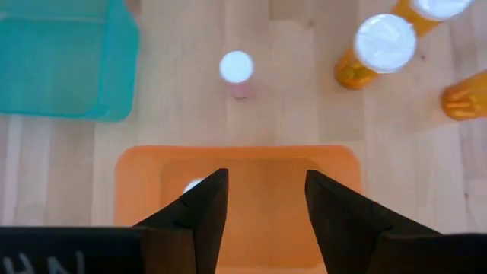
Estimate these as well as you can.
Q: need width of the round white cap @ (237, 63)
Measure in inches. Number only.
A: 1.1
Q: Could you check which is nearer to the camera, the round white cap @ (237, 63) or the bottle @ (464, 98)?
A: round white cap
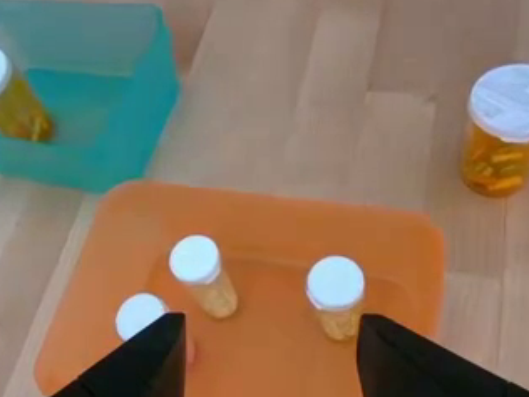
Q: Could you check which is nearer to the camera, the teal bin @ (87, 47) or the round white cap @ (337, 275)?
A: round white cap
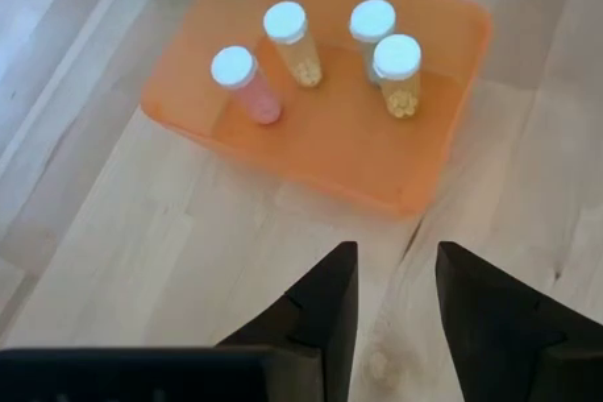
Q: Could you check which is nearer to the camera, the white cap @ (396, 61) or the orange bin @ (370, 156)?
A: white cap
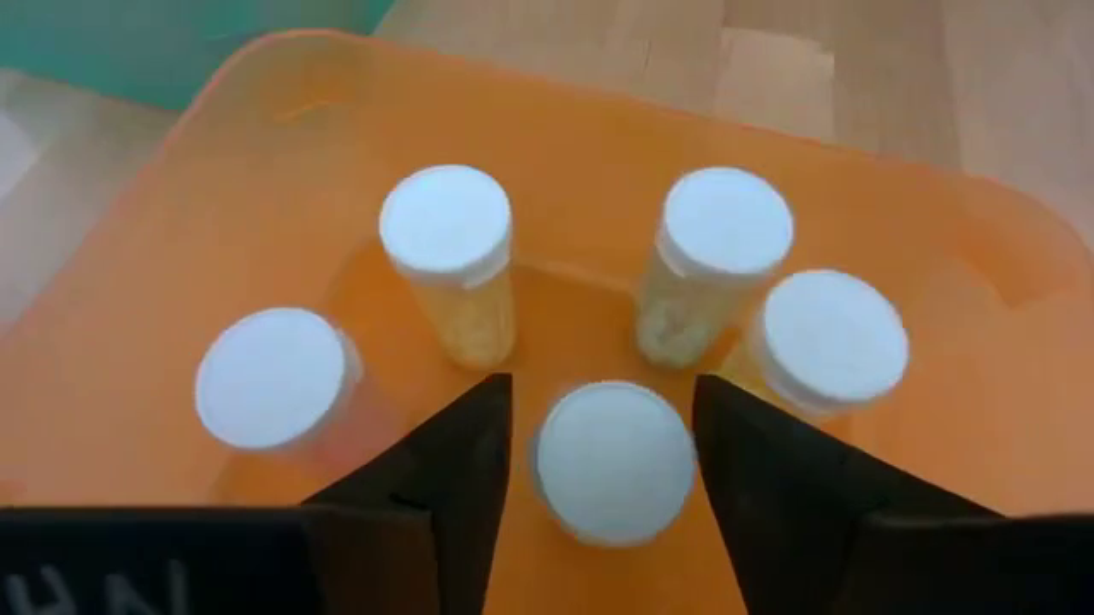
Q: Could you check which is nearer to the camera, the orange bin @ (233, 236) or the white cap @ (612, 455)?
A: white cap
